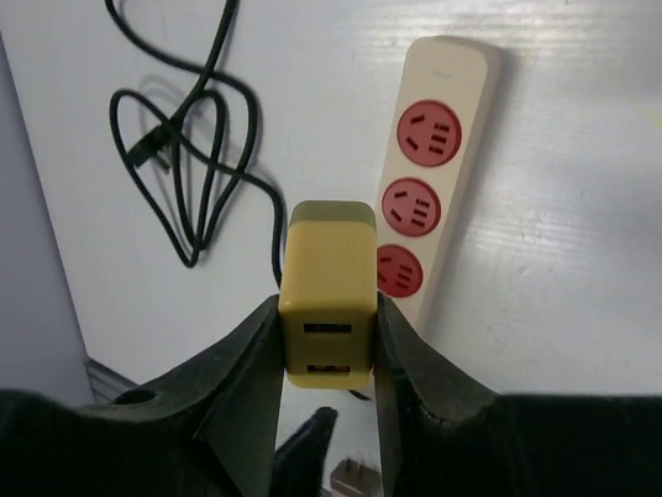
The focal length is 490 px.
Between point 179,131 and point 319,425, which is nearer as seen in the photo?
point 319,425

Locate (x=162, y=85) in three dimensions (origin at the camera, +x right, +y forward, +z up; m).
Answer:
(-0.146, 0.423, 0.141)

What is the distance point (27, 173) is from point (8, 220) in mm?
64

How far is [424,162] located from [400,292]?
0.283ft

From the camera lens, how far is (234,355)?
0.096m

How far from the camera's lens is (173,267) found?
0.508m

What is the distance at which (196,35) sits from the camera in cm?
38.0

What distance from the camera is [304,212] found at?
0.148 meters

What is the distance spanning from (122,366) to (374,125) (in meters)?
0.527

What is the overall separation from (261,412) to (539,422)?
0.251 ft

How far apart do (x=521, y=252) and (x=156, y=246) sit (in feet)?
1.230

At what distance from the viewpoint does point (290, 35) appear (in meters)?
0.329

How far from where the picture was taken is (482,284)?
1.007ft

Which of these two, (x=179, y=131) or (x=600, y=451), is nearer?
(x=600, y=451)

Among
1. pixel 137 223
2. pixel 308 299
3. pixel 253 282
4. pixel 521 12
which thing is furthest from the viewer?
pixel 137 223

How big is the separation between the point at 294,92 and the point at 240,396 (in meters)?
0.294

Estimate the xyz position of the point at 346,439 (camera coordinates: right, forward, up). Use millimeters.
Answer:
(14, 438, -172)

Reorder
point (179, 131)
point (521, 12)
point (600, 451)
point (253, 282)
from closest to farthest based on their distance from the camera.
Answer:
1. point (600, 451)
2. point (521, 12)
3. point (179, 131)
4. point (253, 282)

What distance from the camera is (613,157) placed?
24.0 cm

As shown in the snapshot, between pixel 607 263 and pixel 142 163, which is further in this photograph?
pixel 142 163

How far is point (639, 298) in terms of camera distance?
25.4cm

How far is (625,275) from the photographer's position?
0.255m

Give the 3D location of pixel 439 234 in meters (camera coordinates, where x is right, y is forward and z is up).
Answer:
(0.063, 0.283, 0.008)
